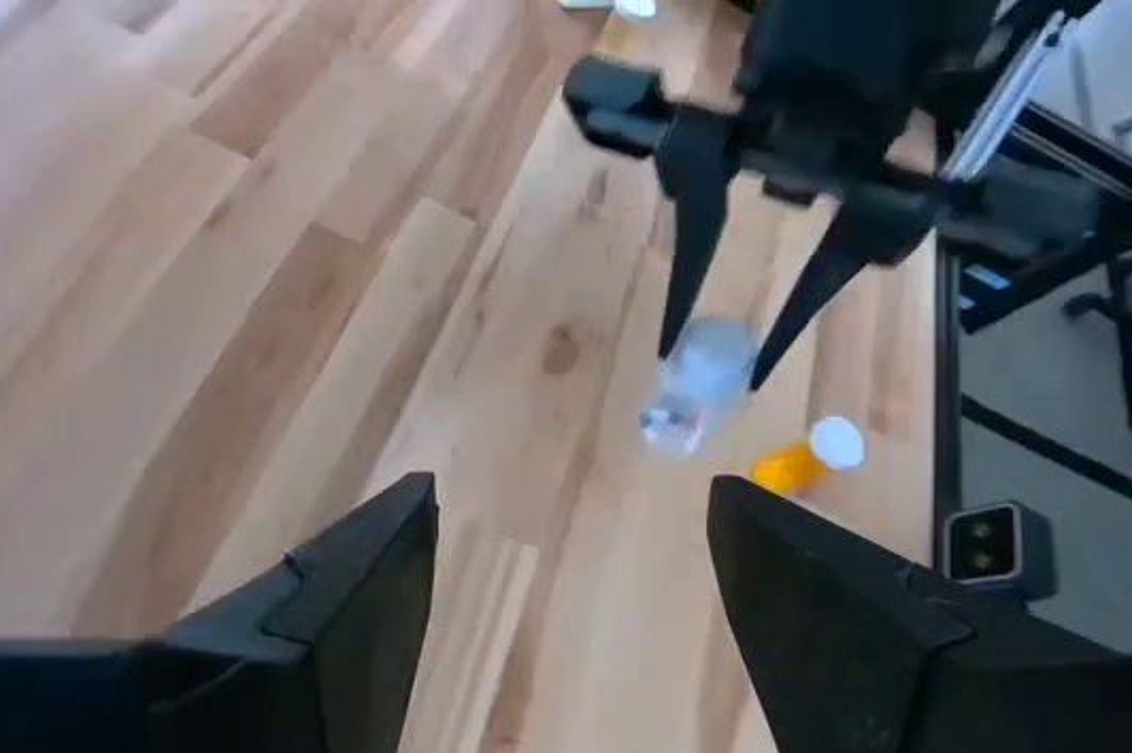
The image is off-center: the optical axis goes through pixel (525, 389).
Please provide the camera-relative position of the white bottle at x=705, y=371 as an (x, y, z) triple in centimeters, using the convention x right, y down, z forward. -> 7.8, -0.8, 29.7
